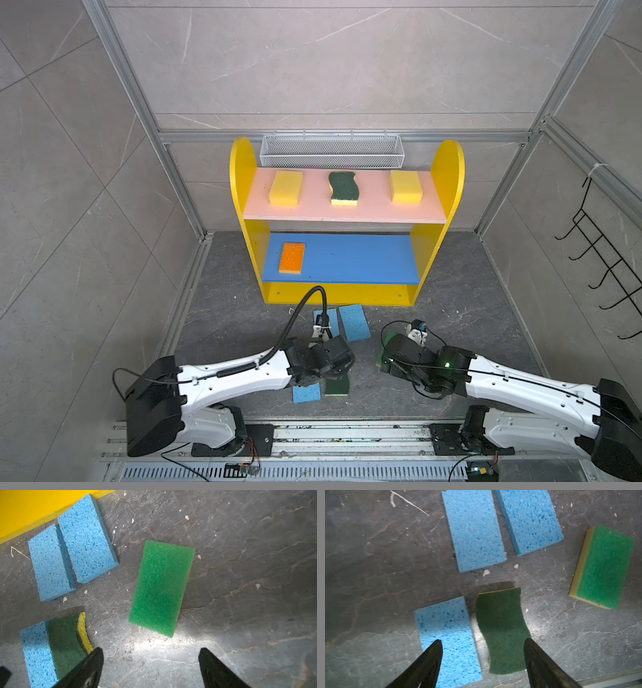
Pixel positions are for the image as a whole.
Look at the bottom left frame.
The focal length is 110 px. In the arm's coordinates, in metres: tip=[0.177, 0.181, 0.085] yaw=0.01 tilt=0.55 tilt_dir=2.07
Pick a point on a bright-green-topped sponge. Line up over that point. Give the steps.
Bright-green-topped sponge: pixel (161, 588)
Spot straight below the gripper: (161, 629)
Gap right in the picture ≈ -0.001 m
Gap up in the picture ≈ 0.053 m
Picture right, in the arm's axes = (cos(yaw), sin(yaw)) = (cos(0.01), sin(0.01)) = (1.000, 0.010)
Picture up, in the arm's axes = (-sin(yaw), cos(yaw)) = (-0.010, 1.000)
Move = gap right × picture right + gap up × picture up = -0.001 × (1.000, 0.010) + 0.053 × (-0.010, 1.000) = (-0.002, 0.053) m
New position = tip + move = (0.177, 0.181) + (-0.002, 0.053) = (0.175, 0.234) m
Distance to move = √((-0.002)² + 0.053²) = 0.053 m
Lined up already (within 0.02 m)? 0.053 ≥ 0.02, so no
